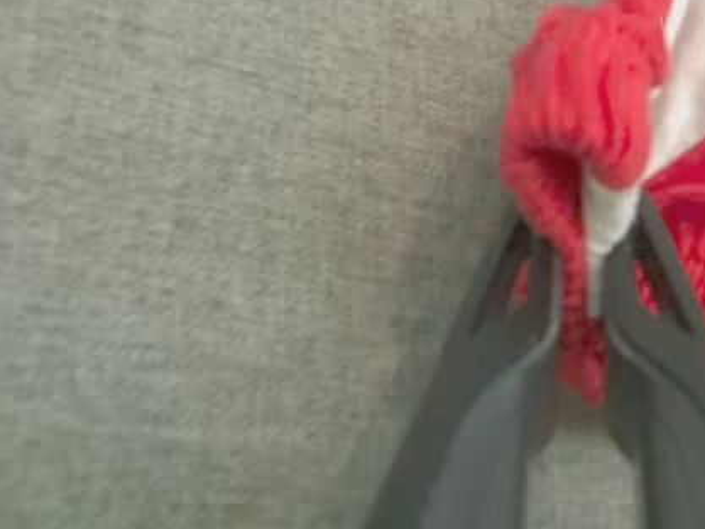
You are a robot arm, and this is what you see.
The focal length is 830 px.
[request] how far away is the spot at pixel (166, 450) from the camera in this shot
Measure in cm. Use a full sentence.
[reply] In camera coordinates, the spot at pixel (166, 450) has a depth of 9.9 cm.
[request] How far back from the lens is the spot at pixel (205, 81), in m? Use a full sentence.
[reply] The distance between the lens and the spot at pixel (205, 81) is 0.114 m.
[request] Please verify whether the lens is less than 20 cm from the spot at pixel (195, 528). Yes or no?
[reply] Yes.
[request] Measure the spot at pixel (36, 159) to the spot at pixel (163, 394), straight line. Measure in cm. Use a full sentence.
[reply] The estimated distance from the spot at pixel (163, 394) to the spot at pixel (36, 159) is 3.0 cm.
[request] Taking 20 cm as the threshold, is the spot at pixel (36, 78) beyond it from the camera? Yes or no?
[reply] No.
